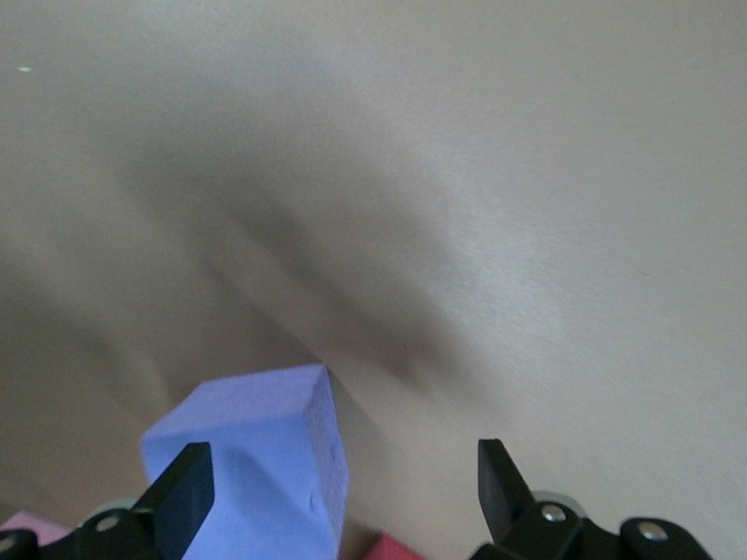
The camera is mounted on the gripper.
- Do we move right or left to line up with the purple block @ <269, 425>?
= left
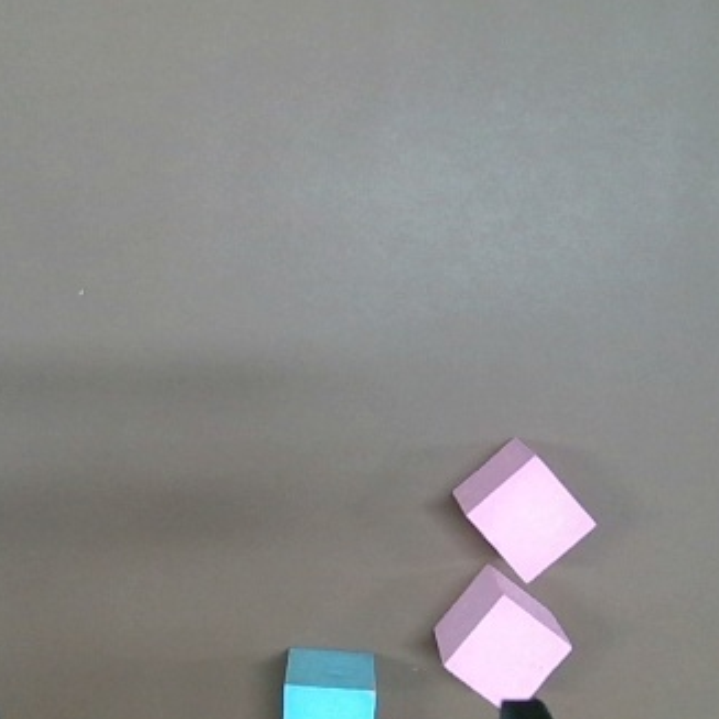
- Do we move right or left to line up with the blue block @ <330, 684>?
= right
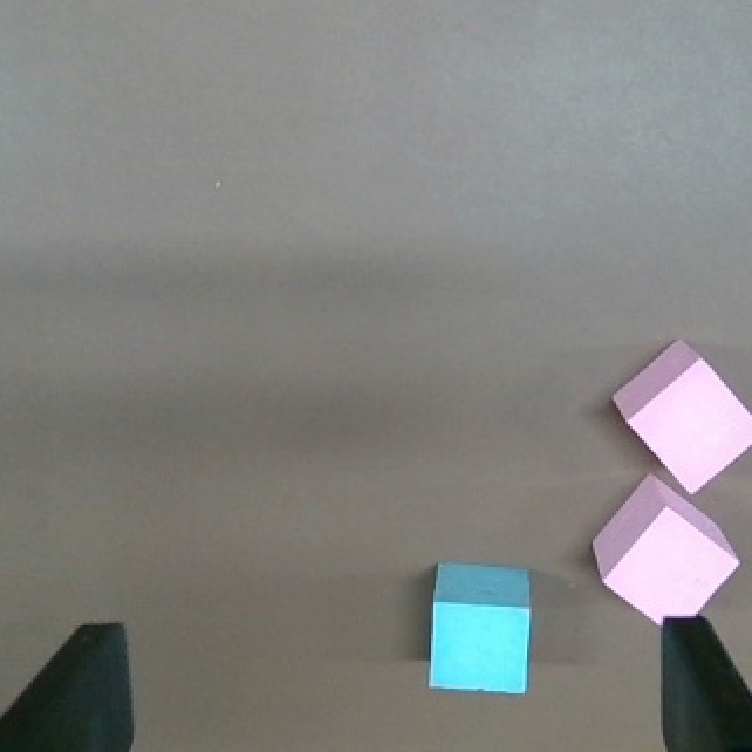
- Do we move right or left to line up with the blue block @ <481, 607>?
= right
